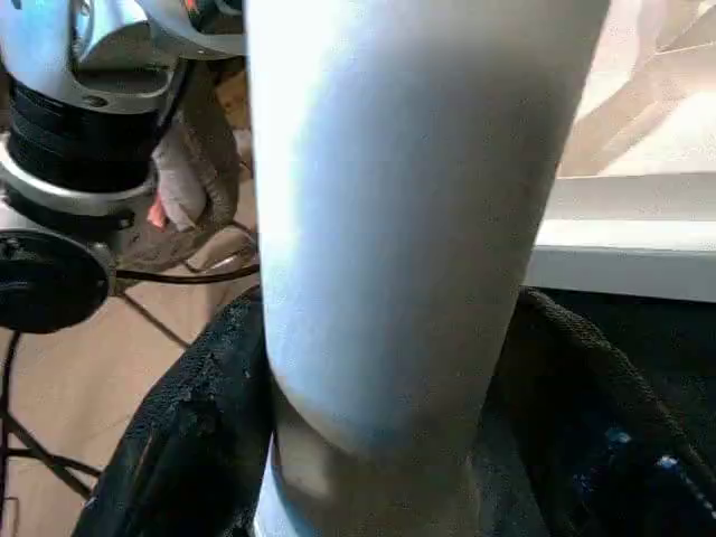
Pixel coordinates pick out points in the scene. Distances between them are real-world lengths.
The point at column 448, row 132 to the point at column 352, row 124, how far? ~10 mm.
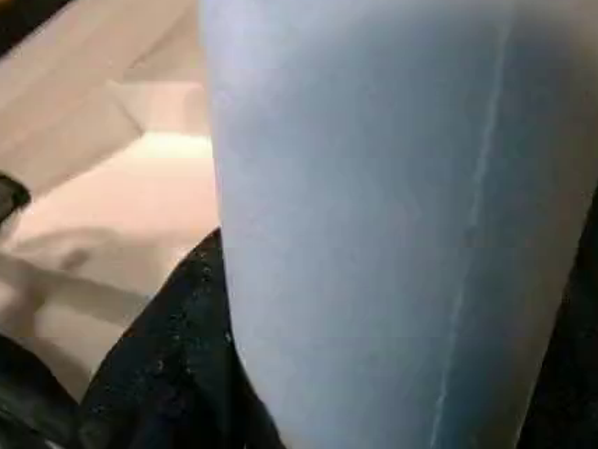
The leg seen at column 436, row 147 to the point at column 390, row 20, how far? ~11 mm.
